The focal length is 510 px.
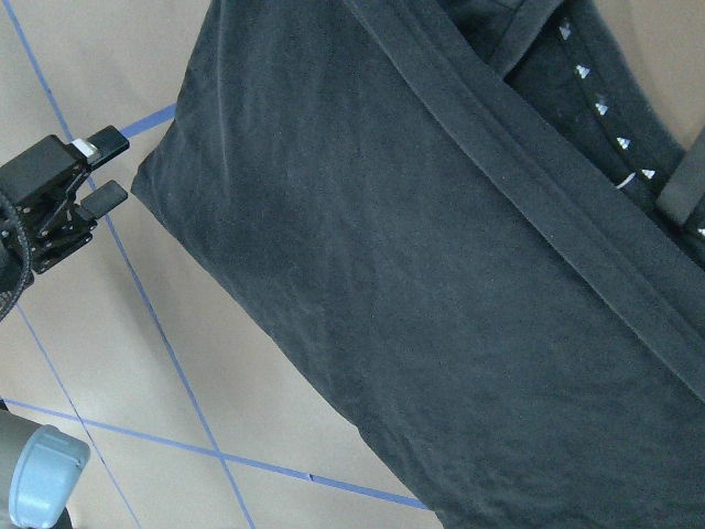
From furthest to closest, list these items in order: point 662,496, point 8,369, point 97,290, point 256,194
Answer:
point 8,369 > point 97,290 > point 256,194 > point 662,496

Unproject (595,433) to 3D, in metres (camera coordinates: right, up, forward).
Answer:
(0.156, -0.110, 0.328)

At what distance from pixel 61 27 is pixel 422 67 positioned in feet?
1.225

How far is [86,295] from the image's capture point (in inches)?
26.47

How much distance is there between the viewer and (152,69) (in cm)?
42.7

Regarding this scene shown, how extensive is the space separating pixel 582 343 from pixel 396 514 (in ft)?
0.931

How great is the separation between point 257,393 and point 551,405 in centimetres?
31.2

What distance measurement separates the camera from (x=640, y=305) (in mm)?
277

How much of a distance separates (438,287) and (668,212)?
0.143m

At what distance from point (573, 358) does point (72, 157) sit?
0.363 m

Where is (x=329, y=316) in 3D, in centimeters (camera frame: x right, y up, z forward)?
(-2.0, -4.4, 41.8)

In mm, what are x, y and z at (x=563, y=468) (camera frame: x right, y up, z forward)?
(146, -143, 354)

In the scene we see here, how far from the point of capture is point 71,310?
2.353ft

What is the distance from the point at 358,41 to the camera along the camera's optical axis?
0.309 meters

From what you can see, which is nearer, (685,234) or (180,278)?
(685,234)

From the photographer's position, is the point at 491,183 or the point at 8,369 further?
the point at 8,369

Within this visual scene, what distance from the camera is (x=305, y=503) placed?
57.6 cm

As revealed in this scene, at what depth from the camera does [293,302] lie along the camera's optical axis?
43.5 centimetres

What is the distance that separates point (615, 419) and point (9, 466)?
446 millimetres

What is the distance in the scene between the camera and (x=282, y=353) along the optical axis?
488mm

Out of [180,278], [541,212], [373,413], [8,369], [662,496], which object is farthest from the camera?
[8,369]

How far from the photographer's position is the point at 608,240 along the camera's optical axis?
27.4 centimetres

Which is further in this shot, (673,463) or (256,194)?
(256,194)
